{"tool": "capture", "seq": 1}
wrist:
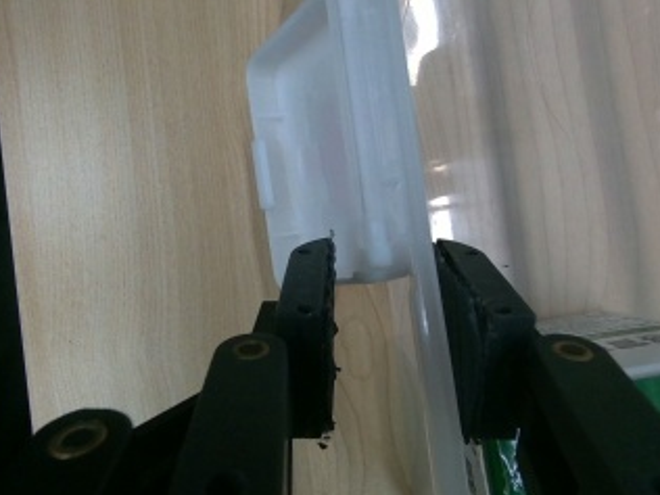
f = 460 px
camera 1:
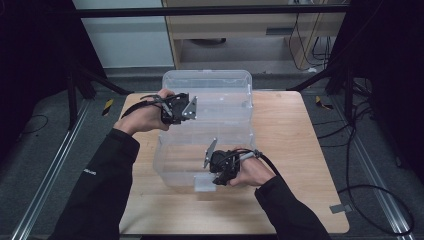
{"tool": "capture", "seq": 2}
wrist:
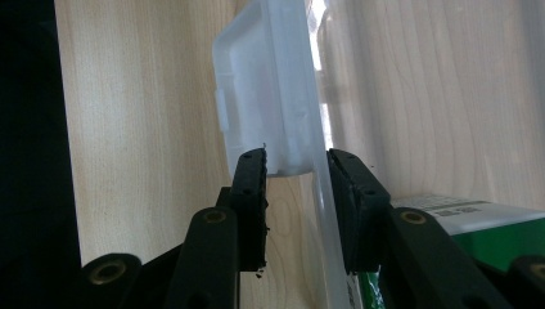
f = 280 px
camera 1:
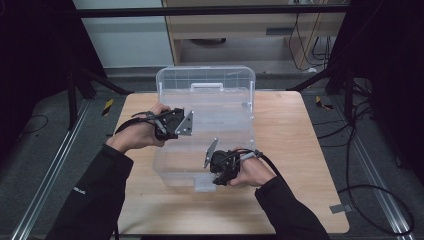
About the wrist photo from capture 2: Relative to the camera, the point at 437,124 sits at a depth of 18.4 cm.
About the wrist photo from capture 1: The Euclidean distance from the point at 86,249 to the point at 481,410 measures 16.3 cm.
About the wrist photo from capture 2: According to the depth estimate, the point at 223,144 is 18.1 cm from the camera.
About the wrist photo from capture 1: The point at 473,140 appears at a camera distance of 18.2 cm.
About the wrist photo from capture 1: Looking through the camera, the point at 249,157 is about 18.3 cm away.
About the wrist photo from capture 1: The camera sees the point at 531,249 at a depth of 18.0 cm.
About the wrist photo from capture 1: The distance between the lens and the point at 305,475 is 17.7 cm.
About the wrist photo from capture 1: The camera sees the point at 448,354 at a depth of 8.5 cm.
